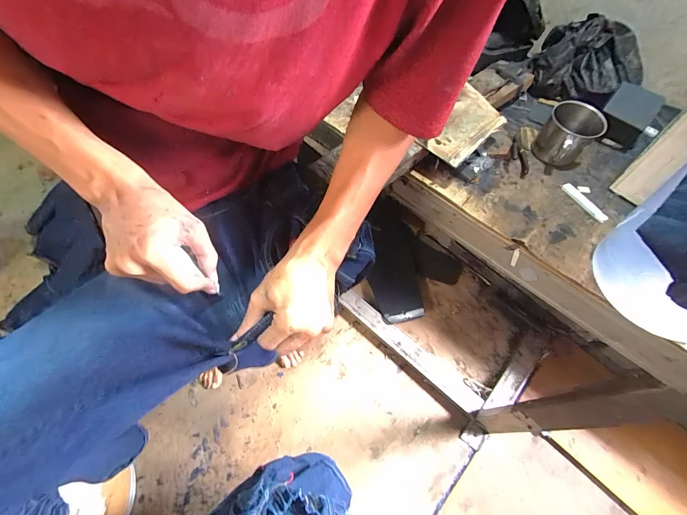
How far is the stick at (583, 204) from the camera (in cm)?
50.9
